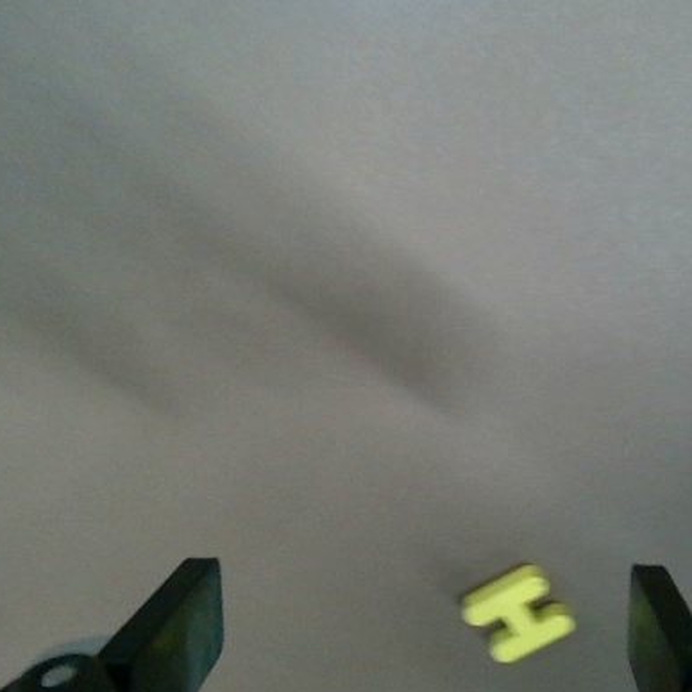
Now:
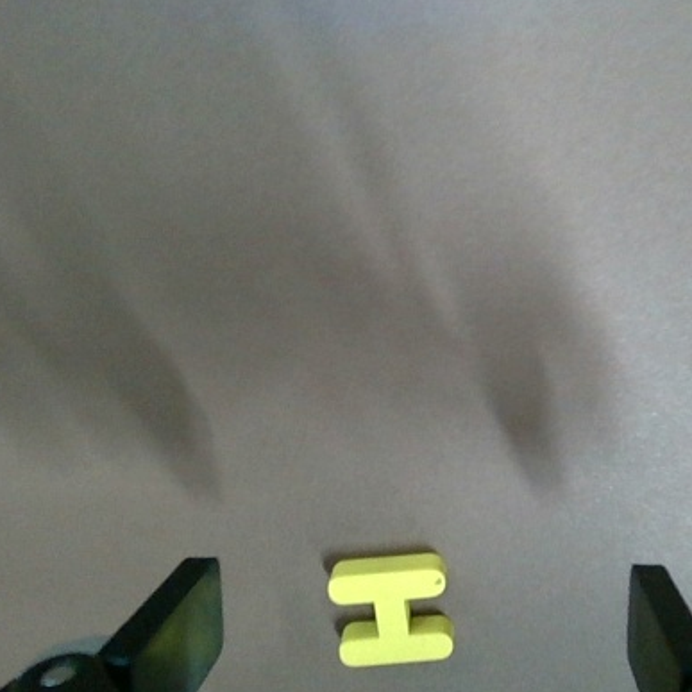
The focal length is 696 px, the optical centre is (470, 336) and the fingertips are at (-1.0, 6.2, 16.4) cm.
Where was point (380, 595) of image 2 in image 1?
[502, 609]
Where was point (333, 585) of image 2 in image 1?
[465, 613]
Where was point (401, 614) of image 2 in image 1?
[524, 614]
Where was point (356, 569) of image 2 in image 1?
[477, 598]
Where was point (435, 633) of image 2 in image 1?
[555, 617]
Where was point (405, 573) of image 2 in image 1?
[513, 587]
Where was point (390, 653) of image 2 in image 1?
[529, 643]
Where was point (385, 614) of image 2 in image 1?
[512, 619]
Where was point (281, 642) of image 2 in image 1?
[442, 655]
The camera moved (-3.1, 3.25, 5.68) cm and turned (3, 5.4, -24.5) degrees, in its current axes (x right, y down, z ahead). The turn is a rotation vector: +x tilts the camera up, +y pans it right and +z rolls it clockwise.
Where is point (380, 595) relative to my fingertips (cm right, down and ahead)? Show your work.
In image 1: (502, 609)
Lens distortion: small
With the camera's turn undone = (502, 609) rotated by (-3, -5.4, 24.5) degrees = (311, 628)
Shift in x = 311 - 380 = -69 px
Pixels from centre = 311 - 470 = -159 px
Depth = (focal length * move right - pixels from centre * move ahead) / shift = (696 * (-3.1) - (-159) * 5.68) / (-69) = (-2157.6 - (-903.12)) / (-69) = -1254.48 / (-69) = 18.2 cm
Right of the camera = (x - centre x) * depth / focal length = (380 - 470) * 18.2 / 696 = -2.4 cm
Down from the camera = (y - centre y) * depth / focal length = (595 - 336) * 18.2 / 696 = 6.8 cm
From the fingertips = (right, down, depth) - fingertips = (-2.4, 6.8, 18.2) - (-1.0, 6.2, 16.4) = (-1.4, 0.6, 1.8) cm
Is that point where the fingertips would close? no
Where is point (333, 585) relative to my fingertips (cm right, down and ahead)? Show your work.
In image 1: (465, 613)
Lens distortion: small
With the camera's turn undone = (465, 613) rotated by (-3, -5.4, 24.5) degrees = (274, 617)
Shift in x = 274 - 333 = -59 px
Pixels from centre = 274 - 470 = -196 px
Depth = (focal length * move right - pixels from centre * move ahead) / shift = (696 * (-3.1) - (-196) * 5.68) / (-59) = (-2157.6 - (-1113.28)) / (-59) = -1044.32 / (-59) = 17.7 cm
Right of the camera = (x - centre x) * depth / focal length = (333 - 470) * 17.7 / 696 = -3.5 cm
Down from the camera = (y - centre y) * depth / focal length = (585 - 336) * 17.7 / 696 = 6.3 cm
From the fingertips = (right, down, depth) - fingertips = (-3.5, 6.3, 17.7) - (-1.0, 6.2, 16.4) = (-2.5, 0.1, 1.3) cm
Is that point where the fingertips would close? maybe
